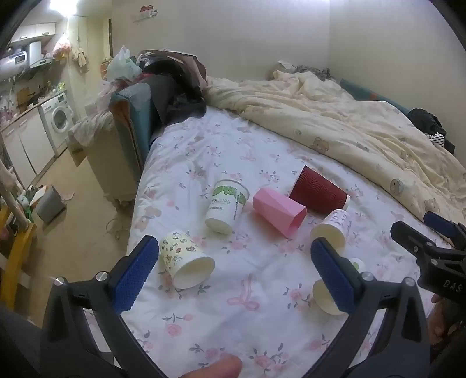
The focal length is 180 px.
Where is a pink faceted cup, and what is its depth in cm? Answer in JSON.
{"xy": [278, 211], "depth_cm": 30.1}
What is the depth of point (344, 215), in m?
0.285
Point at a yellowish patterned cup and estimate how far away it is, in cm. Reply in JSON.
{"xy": [185, 259], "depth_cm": 20.8}
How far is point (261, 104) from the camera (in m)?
0.679
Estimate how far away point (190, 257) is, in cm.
21.0
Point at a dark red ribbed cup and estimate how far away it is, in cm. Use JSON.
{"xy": [319, 192], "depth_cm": 33.5}
